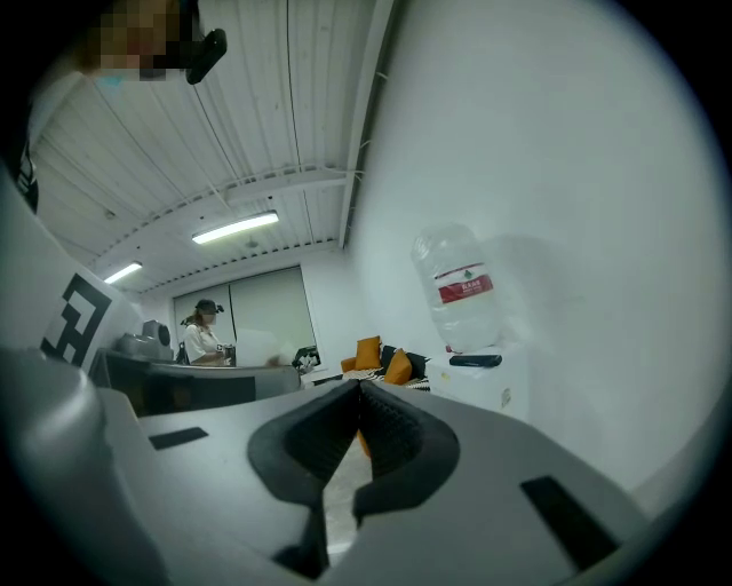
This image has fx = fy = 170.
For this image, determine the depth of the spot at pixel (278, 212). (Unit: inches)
Depth: 89.9in.

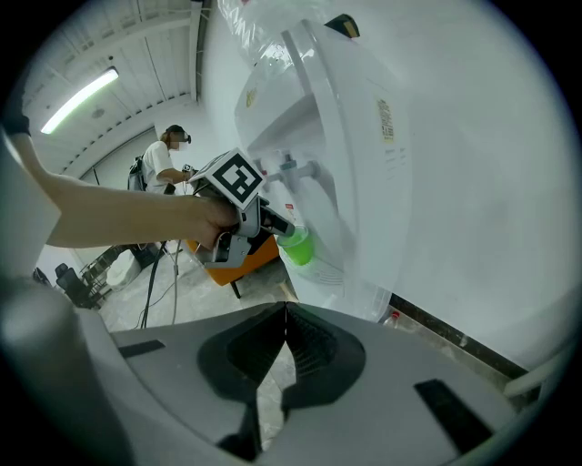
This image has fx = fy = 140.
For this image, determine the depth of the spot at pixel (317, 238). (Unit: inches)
Depth: 11.2in.

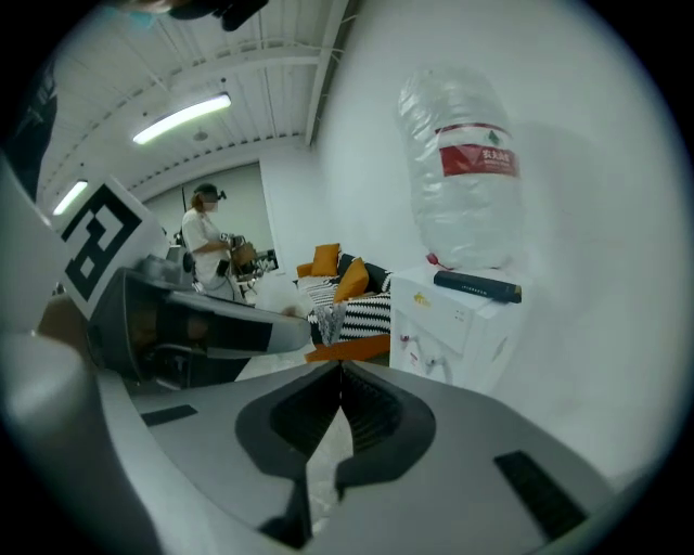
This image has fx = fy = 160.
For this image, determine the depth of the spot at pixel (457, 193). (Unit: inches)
Depth: 9.8in.

